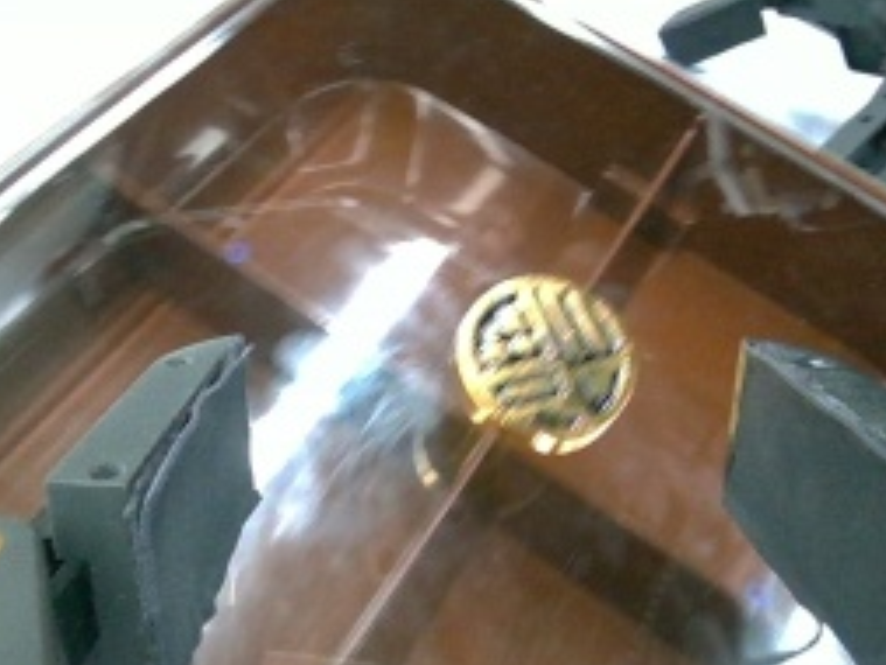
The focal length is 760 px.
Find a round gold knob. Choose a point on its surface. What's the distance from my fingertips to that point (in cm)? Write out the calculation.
Where the fingertips would meet: at (492, 390), depth ≈ 11.2 cm
Round gold knob: at (548, 362), depth ≈ 13.8 cm
Ahead = object depth − fingertip depth = 13.8 − 11.2 = 2.6 cm
Right of the fingertips ≈ 1.3 cm
Down from the fingertips ≈ -0.4 cm
Total distance = √(ahead² + right² + down²) = √(2.6² + 1.3² + (-0.4)²) = 2.9 cm
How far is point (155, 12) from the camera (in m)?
0.304
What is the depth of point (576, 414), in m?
0.134
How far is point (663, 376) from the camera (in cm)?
24.2
